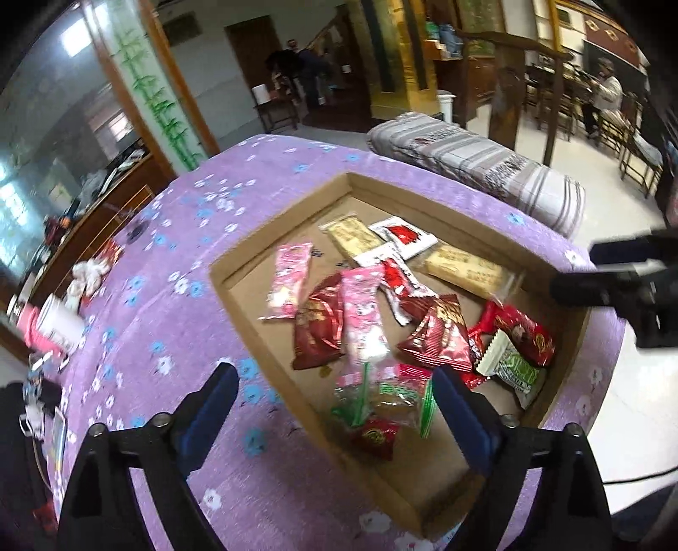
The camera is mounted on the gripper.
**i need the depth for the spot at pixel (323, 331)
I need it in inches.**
7.3

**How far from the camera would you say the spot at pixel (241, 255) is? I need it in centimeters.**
27.2

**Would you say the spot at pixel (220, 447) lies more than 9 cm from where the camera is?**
Yep

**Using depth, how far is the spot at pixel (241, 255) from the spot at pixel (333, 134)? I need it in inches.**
102.1

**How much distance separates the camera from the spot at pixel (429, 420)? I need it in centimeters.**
13.7

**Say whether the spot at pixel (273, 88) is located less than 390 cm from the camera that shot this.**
Yep

